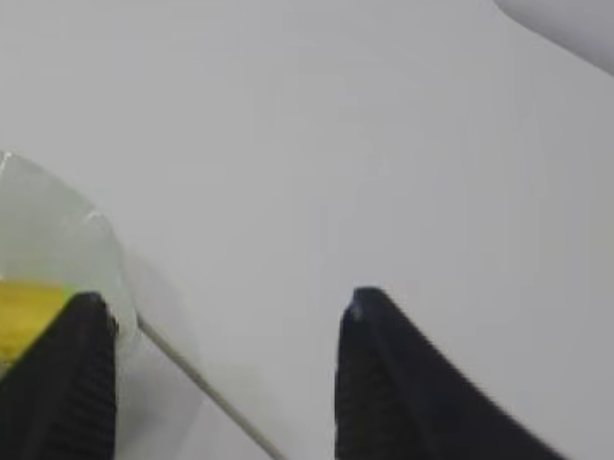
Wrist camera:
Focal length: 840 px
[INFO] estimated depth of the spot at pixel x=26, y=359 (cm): 9
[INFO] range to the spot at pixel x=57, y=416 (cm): 8
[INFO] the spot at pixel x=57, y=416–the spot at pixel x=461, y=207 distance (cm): 57
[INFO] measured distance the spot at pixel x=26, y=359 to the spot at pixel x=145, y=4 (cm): 68
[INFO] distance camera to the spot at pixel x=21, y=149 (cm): 56
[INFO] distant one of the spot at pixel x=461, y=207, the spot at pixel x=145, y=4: spot at pixel x=145, y=4
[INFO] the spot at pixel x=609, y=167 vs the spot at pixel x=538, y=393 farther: spot at pixel x=609, y=167
